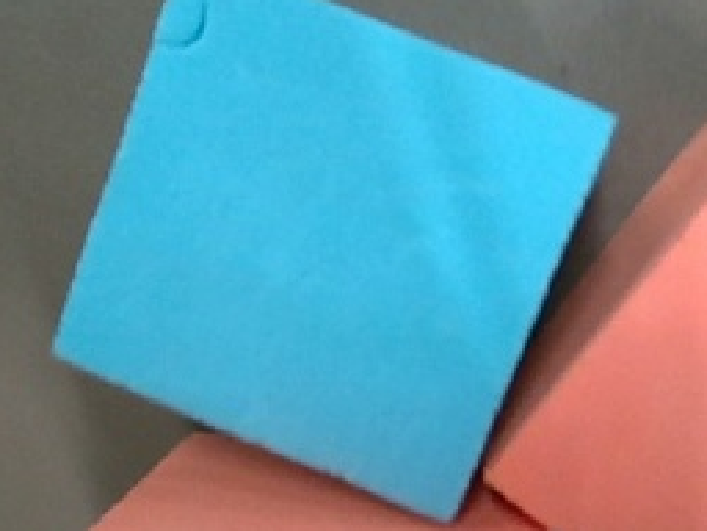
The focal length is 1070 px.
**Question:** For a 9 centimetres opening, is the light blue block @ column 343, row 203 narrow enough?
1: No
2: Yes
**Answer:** 2

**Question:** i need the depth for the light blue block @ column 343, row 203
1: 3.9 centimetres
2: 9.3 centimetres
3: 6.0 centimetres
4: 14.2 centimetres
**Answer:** 4

